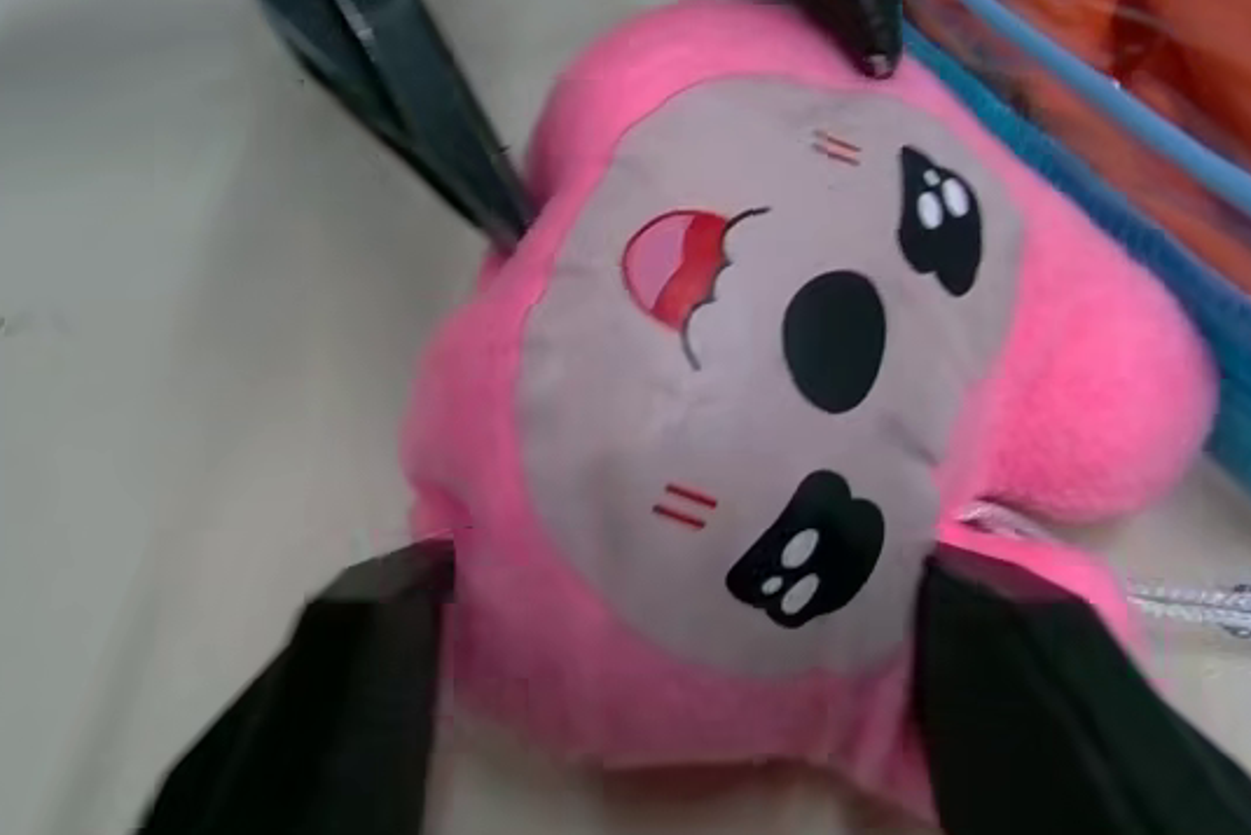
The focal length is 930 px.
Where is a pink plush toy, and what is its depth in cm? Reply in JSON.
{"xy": [793, 321], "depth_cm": 9.0}
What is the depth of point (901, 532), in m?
0.092
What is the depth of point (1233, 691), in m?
0.109
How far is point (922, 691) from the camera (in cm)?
9.2
